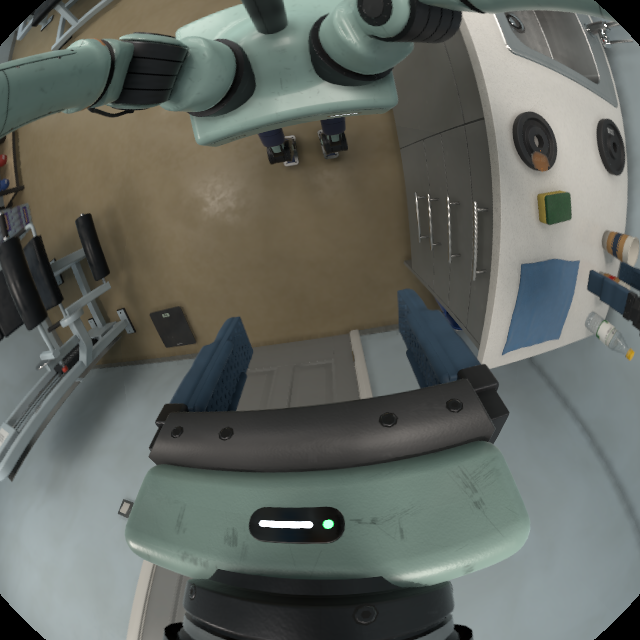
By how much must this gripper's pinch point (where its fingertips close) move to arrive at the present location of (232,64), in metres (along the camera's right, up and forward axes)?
(-0.131, 0.384, 0.071)

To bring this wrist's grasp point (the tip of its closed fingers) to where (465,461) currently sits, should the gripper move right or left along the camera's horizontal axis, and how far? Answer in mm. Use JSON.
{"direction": "right", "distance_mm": 30}

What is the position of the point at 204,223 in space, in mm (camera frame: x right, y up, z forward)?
(-645, 539, 1249)

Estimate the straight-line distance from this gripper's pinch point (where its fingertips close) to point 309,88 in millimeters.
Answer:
420

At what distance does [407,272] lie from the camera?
1.393m

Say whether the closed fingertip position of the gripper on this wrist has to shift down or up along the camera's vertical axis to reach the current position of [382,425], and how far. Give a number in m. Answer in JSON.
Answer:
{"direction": "down", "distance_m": 0.024}

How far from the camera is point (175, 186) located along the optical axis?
112.9 centimetres

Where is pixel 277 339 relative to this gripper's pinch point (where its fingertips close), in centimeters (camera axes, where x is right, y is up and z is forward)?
(-27.6, -12.4, 147.3)

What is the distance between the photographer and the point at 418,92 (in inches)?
22.11

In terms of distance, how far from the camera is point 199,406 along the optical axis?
88mm

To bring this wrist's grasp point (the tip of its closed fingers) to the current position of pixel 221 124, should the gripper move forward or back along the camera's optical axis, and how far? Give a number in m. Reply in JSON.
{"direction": "forward", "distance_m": 0.178}

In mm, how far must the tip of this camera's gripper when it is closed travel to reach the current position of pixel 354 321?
1419

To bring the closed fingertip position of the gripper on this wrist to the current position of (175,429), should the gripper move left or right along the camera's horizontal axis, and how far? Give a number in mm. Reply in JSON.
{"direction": "left", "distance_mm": 45}

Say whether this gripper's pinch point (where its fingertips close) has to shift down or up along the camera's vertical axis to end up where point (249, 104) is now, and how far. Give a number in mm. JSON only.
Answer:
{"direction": "up", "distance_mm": 373}

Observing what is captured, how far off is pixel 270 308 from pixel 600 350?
169.1cm

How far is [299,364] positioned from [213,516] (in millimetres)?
1395

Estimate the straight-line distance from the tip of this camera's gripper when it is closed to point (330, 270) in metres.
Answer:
1.273

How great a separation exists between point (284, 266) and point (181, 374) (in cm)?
99.5

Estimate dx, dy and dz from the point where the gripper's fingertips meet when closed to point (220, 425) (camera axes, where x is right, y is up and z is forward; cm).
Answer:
(-2.9, -2.8, -8.9)

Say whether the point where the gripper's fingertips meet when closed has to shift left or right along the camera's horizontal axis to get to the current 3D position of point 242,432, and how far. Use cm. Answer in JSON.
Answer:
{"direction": "left", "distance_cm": 2.1}
